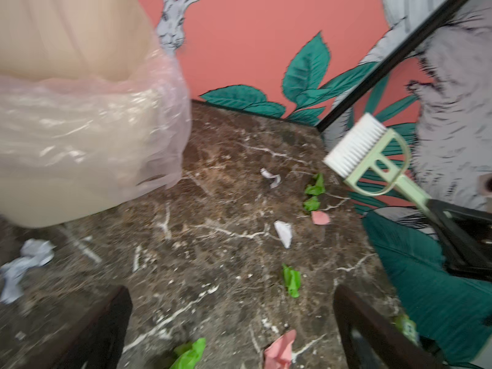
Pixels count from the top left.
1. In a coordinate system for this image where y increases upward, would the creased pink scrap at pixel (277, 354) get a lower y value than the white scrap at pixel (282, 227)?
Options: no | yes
yes
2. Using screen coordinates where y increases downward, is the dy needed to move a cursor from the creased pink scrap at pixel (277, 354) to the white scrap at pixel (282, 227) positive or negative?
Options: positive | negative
negative
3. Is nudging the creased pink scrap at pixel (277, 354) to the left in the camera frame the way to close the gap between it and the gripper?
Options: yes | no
yes
